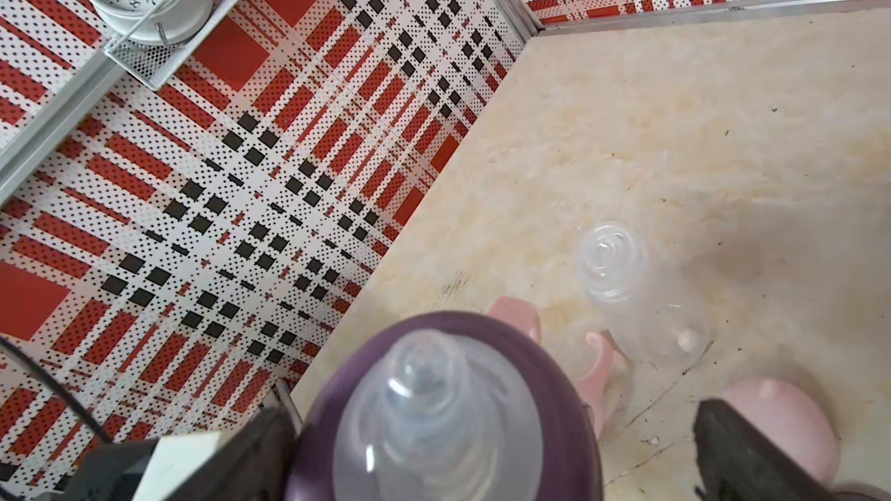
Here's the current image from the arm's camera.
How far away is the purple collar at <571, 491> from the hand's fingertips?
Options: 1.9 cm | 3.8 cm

1.9 cm

